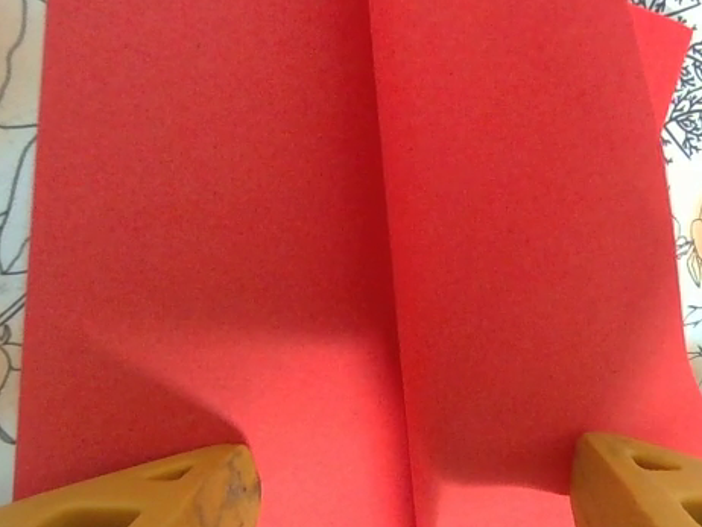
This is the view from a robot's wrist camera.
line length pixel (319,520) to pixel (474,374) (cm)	3.6
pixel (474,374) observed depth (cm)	9.0
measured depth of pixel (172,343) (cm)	8.2
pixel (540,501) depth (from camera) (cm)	10.0
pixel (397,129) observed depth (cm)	7.9
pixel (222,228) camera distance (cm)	8.0
